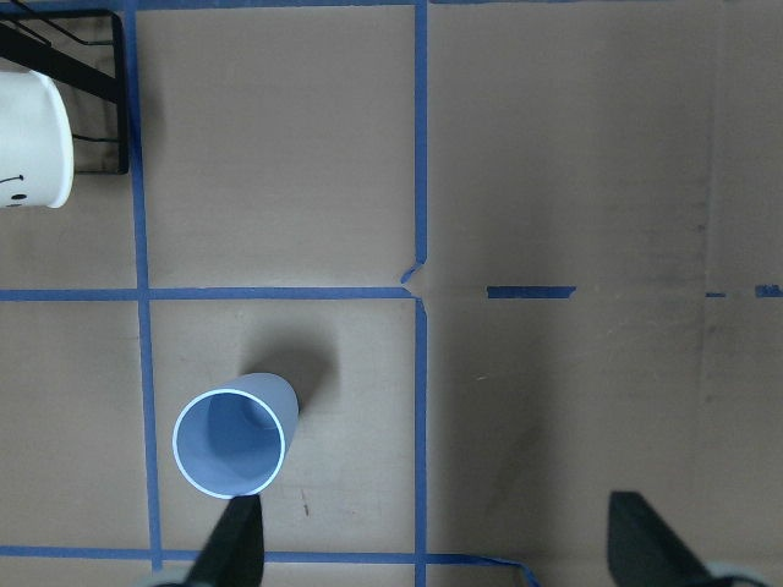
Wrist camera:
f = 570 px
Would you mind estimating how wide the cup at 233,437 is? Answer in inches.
about 3.8 inches
